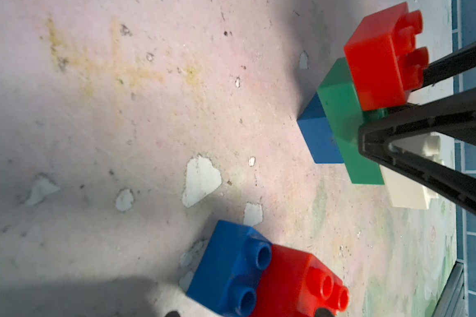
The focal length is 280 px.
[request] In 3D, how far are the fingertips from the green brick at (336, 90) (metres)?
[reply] 0.097 m, roughly.
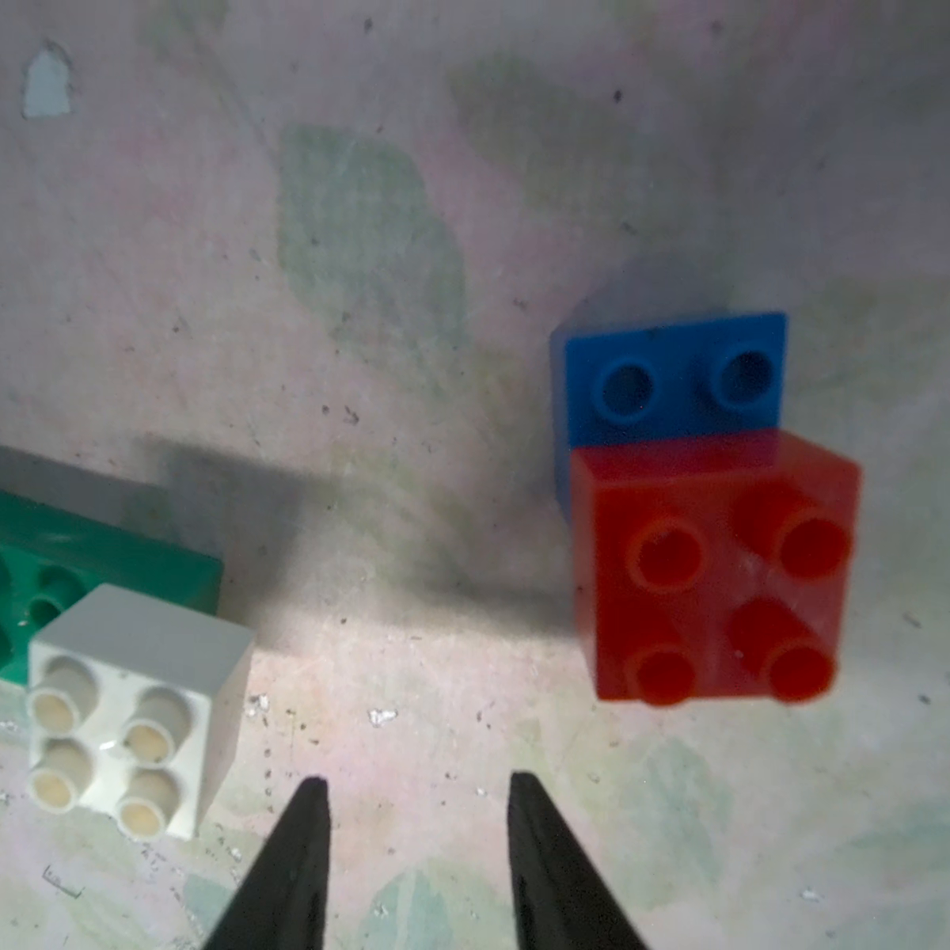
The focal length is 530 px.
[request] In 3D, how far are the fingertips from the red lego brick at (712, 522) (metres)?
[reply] 0.066 m, roughly.
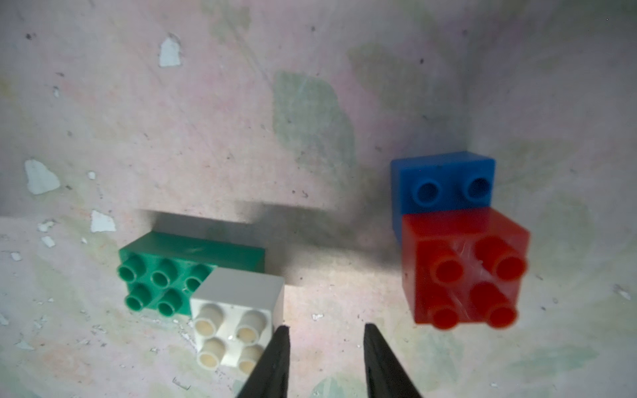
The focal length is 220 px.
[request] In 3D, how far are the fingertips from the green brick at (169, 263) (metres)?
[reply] 0.074 m, roughly.
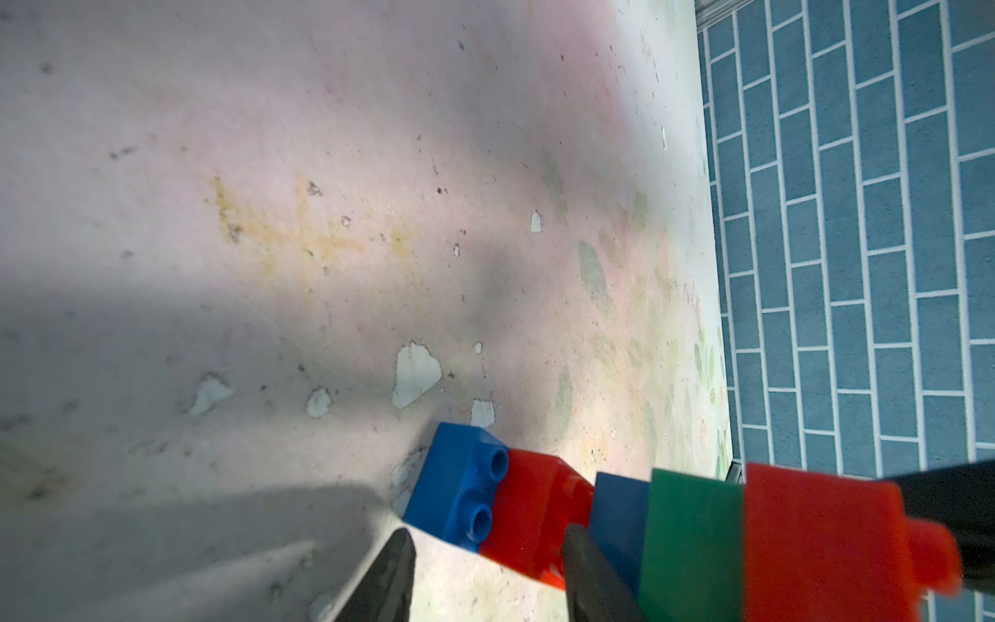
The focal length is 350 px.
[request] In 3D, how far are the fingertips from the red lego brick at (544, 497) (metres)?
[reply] 0.018 m, roughly.
